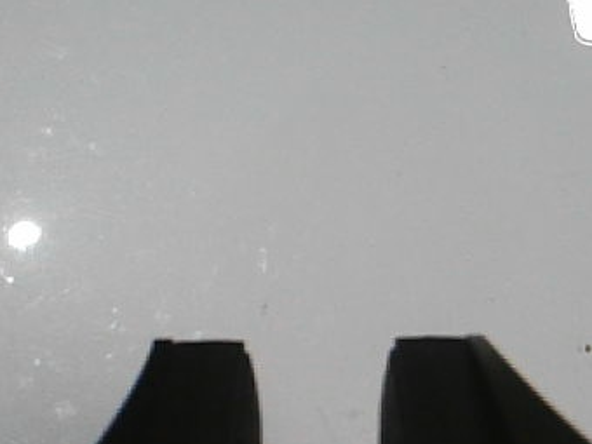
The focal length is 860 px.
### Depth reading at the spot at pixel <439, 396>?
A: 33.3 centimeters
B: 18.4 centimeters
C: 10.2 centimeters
C

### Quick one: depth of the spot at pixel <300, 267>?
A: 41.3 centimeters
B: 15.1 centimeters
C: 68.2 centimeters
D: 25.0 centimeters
A

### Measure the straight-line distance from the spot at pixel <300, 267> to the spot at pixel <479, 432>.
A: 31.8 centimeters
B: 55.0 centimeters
A

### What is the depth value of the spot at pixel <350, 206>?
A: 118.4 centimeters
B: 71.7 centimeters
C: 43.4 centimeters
C

